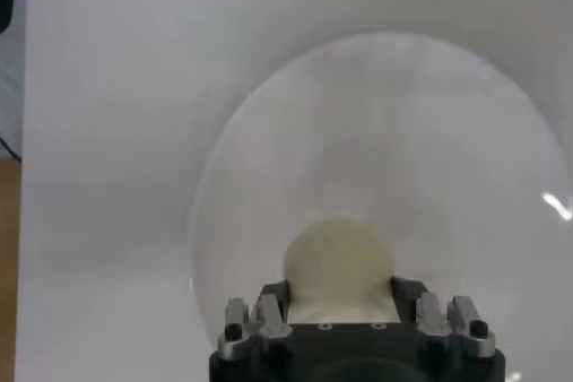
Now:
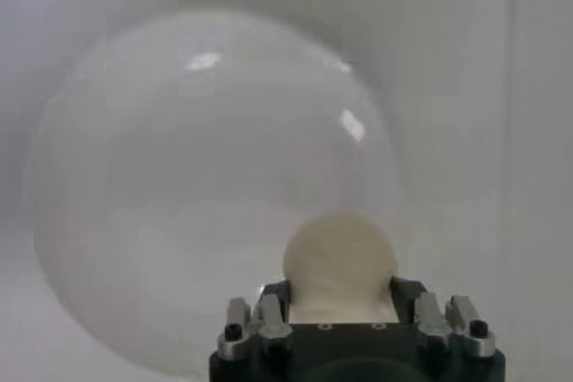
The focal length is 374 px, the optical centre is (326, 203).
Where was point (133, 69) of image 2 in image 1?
[305, 97]
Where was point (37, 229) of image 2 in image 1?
[196, 267]
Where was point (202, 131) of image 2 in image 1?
[364, 166]
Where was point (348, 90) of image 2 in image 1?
[527, 126]
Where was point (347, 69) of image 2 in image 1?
[529, 101]
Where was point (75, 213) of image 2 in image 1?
[232, 250]
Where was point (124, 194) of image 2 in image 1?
[281, 232]
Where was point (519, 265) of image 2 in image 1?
out of view
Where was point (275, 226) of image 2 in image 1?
[430, 275]
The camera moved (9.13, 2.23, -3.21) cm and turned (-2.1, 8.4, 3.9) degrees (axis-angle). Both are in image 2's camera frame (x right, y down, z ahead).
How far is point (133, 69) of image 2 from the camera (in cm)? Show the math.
In image 1: (305, 97)
Lens distortion: small
Without the rotation = (305, 97) rotated by (2.1, -8.4, -3.9) degrees = (241, 83)
Parallax in x = 241 - 133 = 108 px
Pixels from centre = 241 - 326 = -85 px
Depth = (focal length * move right - pixels from centre * move ahead) / parallax = (374 * 9.13 - (-85) * (-3.21)) / 108 = (3414.62 - 272.85) / 108 = 3141.77 / 108 = 29.1 cm
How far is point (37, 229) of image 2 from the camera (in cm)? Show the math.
In image 1: (196, 267)
Lens distortion: small
Without the rotation = (196, 267) rotated by (2.1, -8.4, -3.9) degrees = (136, 268)
Parallax in x = 136 - 37 = 99 px
Pixels from centre = 136 - 326 = -190 px
Depth = (focal length * move right - pixels from centre * move ahead) / parallax = (374 * 9.13 - (-190) * (-3.21)) / 99 = (3414.62 - 609.9) / 99 = 2804.72 / 99 = 28.3 cm
